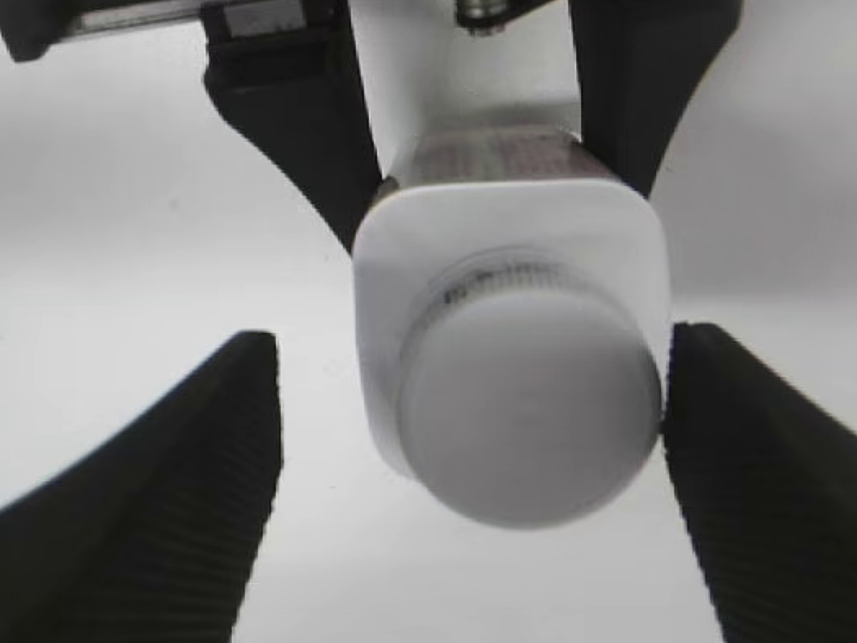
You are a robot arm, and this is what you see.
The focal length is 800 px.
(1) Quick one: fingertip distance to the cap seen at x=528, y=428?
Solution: 1.3 cm
